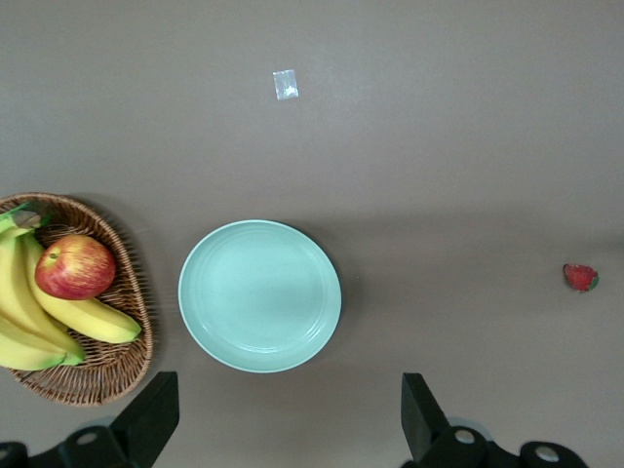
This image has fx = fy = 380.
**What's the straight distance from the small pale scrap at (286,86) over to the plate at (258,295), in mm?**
254 millimetres.

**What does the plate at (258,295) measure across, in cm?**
19.9 centimetres.

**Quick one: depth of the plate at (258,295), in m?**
0.480 metres.

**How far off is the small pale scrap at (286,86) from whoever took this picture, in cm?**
42.6 centimetres.

